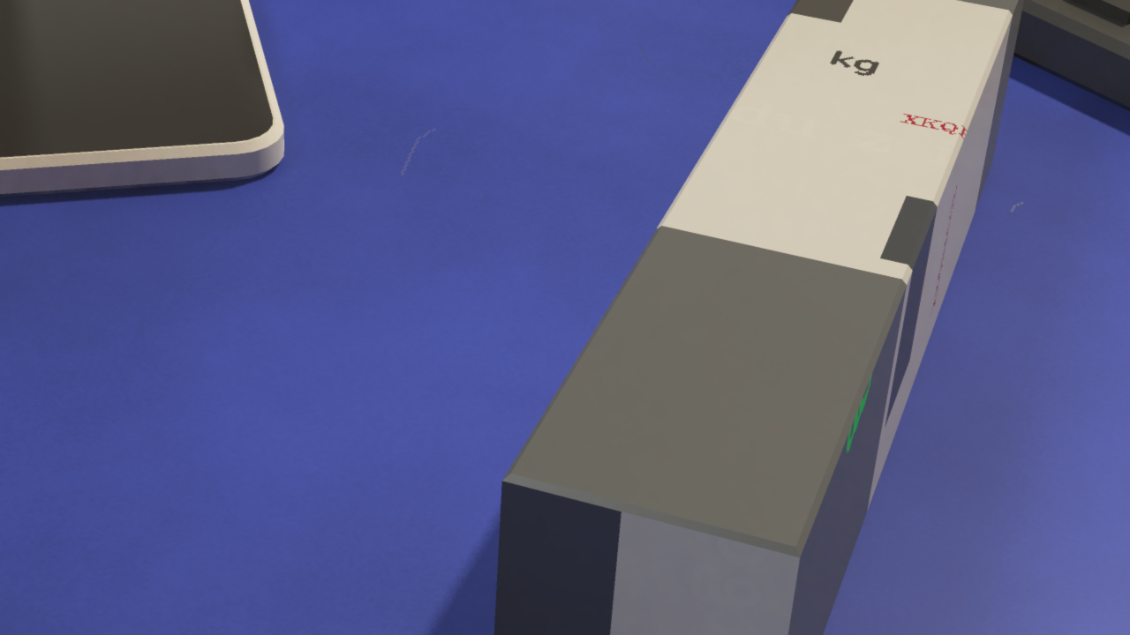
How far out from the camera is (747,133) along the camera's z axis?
331 millimetres

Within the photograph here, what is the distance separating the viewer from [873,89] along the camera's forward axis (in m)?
0.35

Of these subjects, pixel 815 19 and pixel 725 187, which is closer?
pixel 725 187

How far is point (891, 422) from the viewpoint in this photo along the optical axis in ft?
1.06

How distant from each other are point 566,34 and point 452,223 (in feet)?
0.28

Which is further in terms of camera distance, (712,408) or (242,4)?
(242,4)

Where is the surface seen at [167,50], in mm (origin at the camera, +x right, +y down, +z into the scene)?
(-80, -54, 420)

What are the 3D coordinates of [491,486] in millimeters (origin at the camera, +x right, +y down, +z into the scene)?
(-11, 26, 321)

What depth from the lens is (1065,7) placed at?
0.45 meters

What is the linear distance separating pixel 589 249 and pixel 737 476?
0.13 meters

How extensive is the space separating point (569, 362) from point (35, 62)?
0.14m

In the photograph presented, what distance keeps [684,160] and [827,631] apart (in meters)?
0.14

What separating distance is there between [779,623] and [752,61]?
0.22 meters

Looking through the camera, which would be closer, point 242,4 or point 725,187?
point 725,187

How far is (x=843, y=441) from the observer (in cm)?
26.5

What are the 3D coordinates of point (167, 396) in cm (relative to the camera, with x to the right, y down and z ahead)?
(-6.4, 1.3, 33.6)

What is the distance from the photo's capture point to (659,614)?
257 mm

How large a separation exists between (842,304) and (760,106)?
0.193 ft

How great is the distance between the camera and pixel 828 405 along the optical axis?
0.886ft

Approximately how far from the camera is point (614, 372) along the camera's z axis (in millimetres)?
273

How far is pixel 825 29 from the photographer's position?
36.5 centimetres

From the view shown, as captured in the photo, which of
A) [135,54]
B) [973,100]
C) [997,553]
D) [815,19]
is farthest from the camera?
[135,54]

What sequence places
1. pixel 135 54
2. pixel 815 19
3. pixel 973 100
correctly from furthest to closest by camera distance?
pixel 135 54 → pixel 815 19 → pixel 973 100
